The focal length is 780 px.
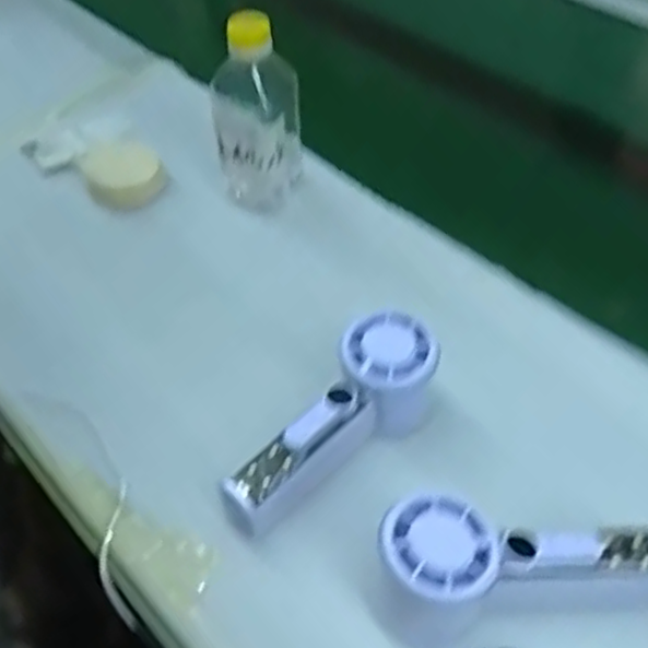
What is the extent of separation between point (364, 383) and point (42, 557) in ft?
2.456

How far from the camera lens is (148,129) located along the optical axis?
72.1 cm

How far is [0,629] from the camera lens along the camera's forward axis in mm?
668

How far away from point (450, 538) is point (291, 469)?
0.323 ft

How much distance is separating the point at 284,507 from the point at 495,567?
0.395 feet

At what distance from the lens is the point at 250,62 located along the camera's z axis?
0.541 meters

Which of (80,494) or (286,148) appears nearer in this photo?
(80,494)

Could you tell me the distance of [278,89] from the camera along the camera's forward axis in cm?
55.8

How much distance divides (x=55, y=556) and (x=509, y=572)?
2.672 feet

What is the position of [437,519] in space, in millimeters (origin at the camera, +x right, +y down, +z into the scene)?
(55, 95, 382)

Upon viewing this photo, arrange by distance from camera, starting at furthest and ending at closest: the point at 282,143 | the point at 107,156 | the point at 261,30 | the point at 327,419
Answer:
the point at 107,156, the point at 282,143, the point at 261,30, the point at 327,419

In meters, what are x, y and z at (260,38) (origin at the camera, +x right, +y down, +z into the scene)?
(-0.044, -0.196, 0.534)

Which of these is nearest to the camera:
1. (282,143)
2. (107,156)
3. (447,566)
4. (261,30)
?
(447,566)

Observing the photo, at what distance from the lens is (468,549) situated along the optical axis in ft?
1.223

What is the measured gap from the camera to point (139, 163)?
63.5 centimetres

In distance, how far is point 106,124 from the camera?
2.308ft

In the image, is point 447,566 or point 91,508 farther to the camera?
point 91,508

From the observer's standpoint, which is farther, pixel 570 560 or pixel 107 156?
pixel 107 156

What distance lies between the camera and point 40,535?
1.009 m

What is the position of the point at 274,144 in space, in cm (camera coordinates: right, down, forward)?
(-3.7, -13.3, 58.0)

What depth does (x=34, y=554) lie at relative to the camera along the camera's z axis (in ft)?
3.322

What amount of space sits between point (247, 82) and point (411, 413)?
266 millimetres
